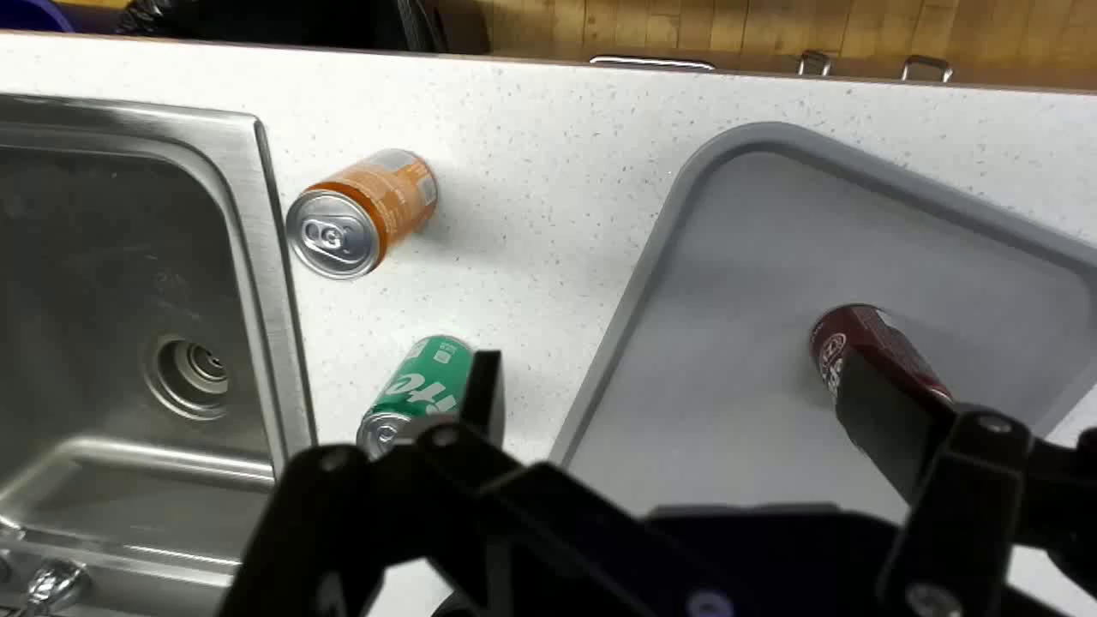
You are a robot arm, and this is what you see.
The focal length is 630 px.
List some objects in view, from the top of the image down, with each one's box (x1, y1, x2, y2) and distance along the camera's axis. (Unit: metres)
- stainless steel sink: [0, 96, 315, 617]; 0.735 m
- gray tray: [552, 123, 1097, 519]; 0.467 m
- orange soda can: [285, 149, 438, 279]; 0.342 m
- dark red soda can: [808, 304, 953, 404]; 0.401 m
- green soda can: [357, 335, 472, 460]; 0.427 m

